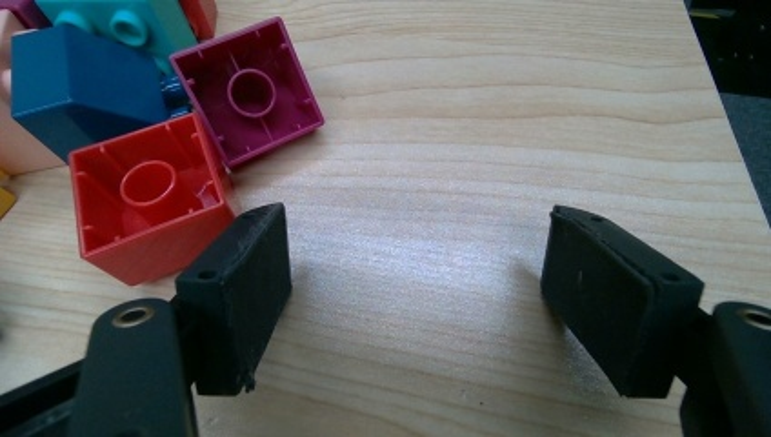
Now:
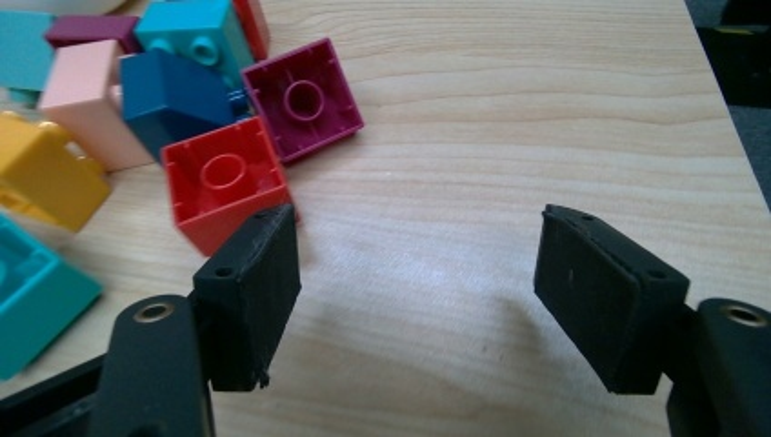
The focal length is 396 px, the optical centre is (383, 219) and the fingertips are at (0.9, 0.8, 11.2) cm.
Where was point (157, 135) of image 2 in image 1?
[67, 134]
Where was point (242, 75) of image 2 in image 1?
[173, 62]
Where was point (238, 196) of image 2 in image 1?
[167, 216]
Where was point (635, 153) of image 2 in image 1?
[628, 157]
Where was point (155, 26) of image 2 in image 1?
out of view
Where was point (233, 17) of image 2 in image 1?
out of view
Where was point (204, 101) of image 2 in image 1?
[127, 91]
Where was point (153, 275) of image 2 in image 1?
[67, 307]
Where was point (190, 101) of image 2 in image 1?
[106, 92]
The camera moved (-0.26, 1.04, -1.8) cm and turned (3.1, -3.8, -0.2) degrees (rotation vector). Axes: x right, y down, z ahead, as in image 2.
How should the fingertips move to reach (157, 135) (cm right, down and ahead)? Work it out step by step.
Same point in image 1: (67, 134)
Lens distortion: small
With the camera's turn undone = (67, 134) rotated by (-3.1, 3.8, 0.2) degrees = (111, 159)
Shift in x = 111 - 157 = -46 px
Pixels from centre = 111 - 383 = -272 px
Depth = (focal length * move right - pixels from centre * move ahead) / shift = (396 * (-0.26) - (-272) * (-1.8)) / (-46) = (-102.96 - 489.6) / (-46) = -592.56 / (-46) = 12.9 cm
Right of the camera = (x - centre x) * depth / focal length = (157 - 383) * 12.9 / 396 = -7.4 cm
Down from the camera = (y - centre y) * depth / focal length = (135 - 219) * 12.9 / 396 = -2.7 cm
Offset = (right, down, depth) - fingertips = (-7.4, -2.7, 12.9) - (0.9, 0.8, 11.2) = (-8.3, -3.5, 1.7) cm
Would closing now pinch that exact spot? no
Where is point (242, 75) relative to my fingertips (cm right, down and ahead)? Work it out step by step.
Same point in image 1: (173, 62)
Lens distortion: small
With the camera's turn undone = (173, 62) rotated by (-3.1, 3.8, 0.2) degrees = (210, 90)
Shift in x = 210 - 242 = -32 px
Pixels from centre = 210 - 383 = -173 px
Depth = (focal length * move right - pixels from centre * move ahead) / shift = (396 * (-0.26) - (-173) * (-1.8)) / (-32) = (-102.96 - 311.4) / (-32) = -414.36 / (-32) = 12.9 cm
Right of the camera = (x - centre x) * depth / focal length = (242 - 383) * 12.9 / 396 = -4.6 cm
Down from the camera = (y - centre y) * depth / focal length = (75 - 219) * 12.9 / 396 = -4.7 cm
Offset = (right, down, depth) - fingertips = (-4.6, -4.7, 12.9) - (0.9, 0.8, 11.2) = (-5.5, -5.5, 1.7) cm
Would closing now pinch that exact spot? no
